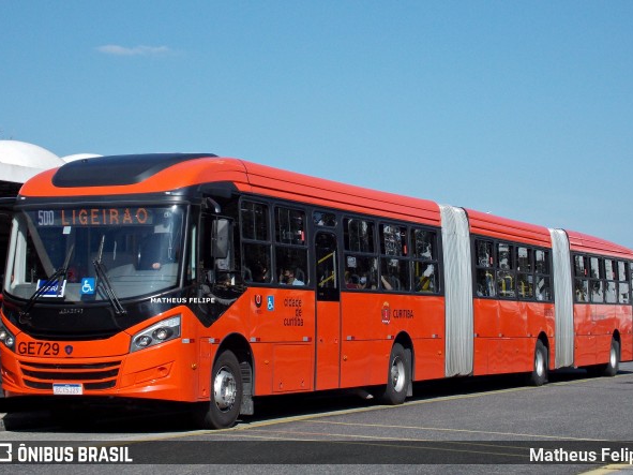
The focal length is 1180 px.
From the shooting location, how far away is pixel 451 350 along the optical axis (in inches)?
828

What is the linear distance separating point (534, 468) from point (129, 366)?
4648 millimetres

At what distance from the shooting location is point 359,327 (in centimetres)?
1766

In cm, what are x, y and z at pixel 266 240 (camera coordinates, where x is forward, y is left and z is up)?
(1513, 65, -4)

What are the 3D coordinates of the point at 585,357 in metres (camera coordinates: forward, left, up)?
(27.46, -6.26, -2.79)

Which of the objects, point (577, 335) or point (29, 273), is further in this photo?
point (577, 335)

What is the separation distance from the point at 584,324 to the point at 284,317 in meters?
13.9

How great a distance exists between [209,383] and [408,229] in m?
7.09

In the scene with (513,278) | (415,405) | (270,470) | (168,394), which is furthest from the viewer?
(513,278)

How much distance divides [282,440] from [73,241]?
10.9ft

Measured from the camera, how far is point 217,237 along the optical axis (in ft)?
44.4

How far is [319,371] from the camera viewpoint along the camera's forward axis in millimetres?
16313

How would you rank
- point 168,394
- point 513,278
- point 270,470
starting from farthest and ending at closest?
point 513,278 → point 168,394 → point 270,470

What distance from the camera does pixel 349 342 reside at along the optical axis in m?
17.3

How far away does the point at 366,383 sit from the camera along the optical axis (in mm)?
17831

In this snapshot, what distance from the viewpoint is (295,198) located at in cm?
1606

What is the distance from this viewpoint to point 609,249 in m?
30.0

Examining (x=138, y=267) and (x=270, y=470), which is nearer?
(x=270, y=470)

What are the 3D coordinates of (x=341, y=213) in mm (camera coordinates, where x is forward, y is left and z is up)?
(17423, -364, 348)

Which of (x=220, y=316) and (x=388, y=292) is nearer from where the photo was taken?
(x=220, y=316)

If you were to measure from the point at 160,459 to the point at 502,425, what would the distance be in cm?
557

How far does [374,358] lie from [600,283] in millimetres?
12370

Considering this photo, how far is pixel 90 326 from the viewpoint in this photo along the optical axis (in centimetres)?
1293
